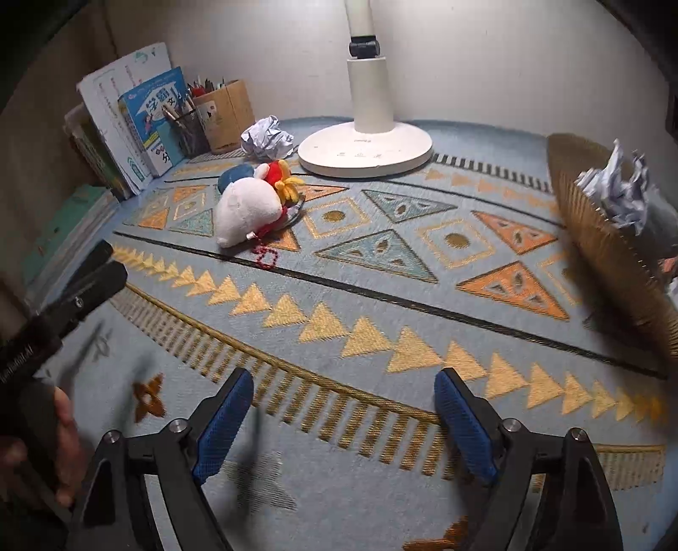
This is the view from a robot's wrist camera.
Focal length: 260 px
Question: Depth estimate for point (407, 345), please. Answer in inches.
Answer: Close to 5.4in.

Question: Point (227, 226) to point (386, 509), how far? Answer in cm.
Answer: roughly 20.6cm

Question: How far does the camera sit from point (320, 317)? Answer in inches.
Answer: Point (320, 317) sits about 6.1in away.

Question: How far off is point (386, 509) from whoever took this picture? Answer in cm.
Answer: Around 9.0cm.

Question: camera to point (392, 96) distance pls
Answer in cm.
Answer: About 27.8cm.

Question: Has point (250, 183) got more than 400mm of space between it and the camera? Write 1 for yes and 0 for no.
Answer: 0

